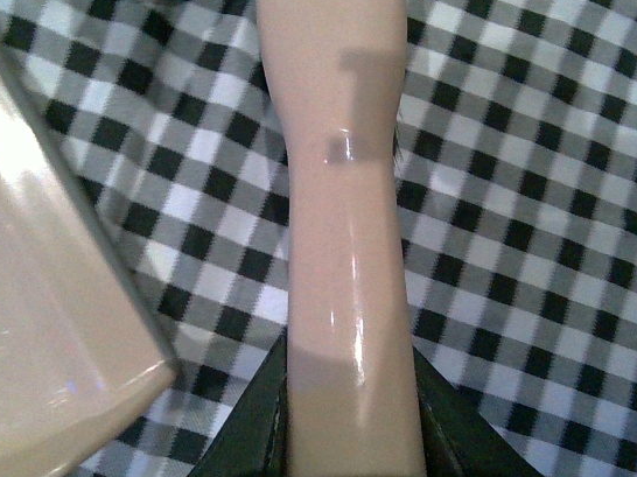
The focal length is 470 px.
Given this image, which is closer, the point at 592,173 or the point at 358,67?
the point at 358,67

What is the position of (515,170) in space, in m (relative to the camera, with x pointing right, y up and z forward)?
(0.073, 0.025, 0.174)

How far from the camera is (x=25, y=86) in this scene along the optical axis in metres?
0.14

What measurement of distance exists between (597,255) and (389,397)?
0.446ft

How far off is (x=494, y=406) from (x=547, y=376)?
2.3 cm

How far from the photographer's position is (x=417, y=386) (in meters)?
0.08

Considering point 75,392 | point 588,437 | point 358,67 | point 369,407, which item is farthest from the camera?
point 588,437

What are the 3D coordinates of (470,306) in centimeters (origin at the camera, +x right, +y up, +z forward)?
(5.3, -2.4, 16.4)

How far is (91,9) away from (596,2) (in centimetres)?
18.9

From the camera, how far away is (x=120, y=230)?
5.72 inches

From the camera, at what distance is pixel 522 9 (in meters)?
0.18

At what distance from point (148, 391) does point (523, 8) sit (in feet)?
0.63

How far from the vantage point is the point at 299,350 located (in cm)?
8.3

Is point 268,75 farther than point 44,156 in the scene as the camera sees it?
No

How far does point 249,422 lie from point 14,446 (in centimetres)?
9.7

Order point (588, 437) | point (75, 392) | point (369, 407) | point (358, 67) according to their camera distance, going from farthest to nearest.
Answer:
point (588, 437), point (75, 392), point (358, 67), point (369, 407)

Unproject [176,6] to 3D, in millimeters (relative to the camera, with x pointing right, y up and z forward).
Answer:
(-48, 79, 158)

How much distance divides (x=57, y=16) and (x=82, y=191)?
5.8 centimetres

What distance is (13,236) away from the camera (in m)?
0.13

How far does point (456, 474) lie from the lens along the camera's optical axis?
0.215ft

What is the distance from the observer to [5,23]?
0.478ft

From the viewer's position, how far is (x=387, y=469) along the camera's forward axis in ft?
0.24
